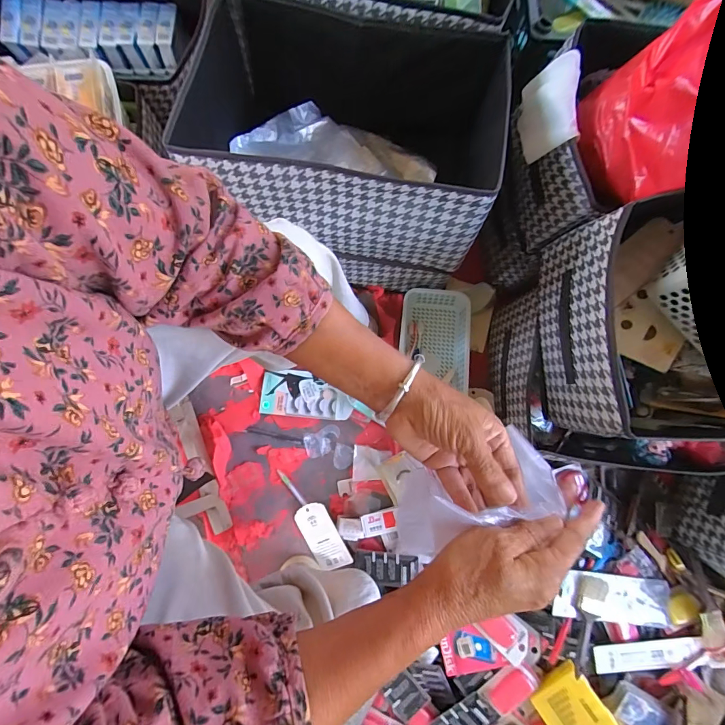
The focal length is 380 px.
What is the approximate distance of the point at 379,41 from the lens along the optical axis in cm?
56.3

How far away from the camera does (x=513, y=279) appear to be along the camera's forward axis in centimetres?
75.1

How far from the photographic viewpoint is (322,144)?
0.679 meters

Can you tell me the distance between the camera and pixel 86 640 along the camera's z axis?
0.711 feet

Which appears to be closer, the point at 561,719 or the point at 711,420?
the point at 711,420

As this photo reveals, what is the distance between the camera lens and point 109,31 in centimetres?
76.7

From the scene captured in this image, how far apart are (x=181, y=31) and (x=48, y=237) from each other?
94.9 centimetres

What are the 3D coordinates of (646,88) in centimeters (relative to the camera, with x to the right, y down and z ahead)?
(27.3, -26.4, 36.7)

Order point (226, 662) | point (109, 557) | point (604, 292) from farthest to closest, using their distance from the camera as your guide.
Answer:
point (604, 292), point (226, 662), point (109, 557)

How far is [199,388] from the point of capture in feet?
2.470

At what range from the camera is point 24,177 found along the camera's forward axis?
151 mm

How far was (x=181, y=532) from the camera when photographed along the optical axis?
391mm

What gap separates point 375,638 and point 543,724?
59.6 centimetres

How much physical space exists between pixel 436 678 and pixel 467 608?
0.522 m

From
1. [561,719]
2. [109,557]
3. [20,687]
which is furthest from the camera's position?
[561,719]

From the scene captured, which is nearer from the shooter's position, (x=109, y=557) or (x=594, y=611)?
(x=109, y=557)

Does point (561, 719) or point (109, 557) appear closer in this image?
point (109, 557)

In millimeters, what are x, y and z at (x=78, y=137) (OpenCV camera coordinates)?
(-134, -106, 180)

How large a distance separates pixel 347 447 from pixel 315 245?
0.478 m

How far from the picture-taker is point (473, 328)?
2.642 feet

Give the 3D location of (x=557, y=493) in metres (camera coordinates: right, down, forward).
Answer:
(0.142, 0.095, 0.278)

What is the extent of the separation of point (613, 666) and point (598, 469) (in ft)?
1.007

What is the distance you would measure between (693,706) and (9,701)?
879 millimetres
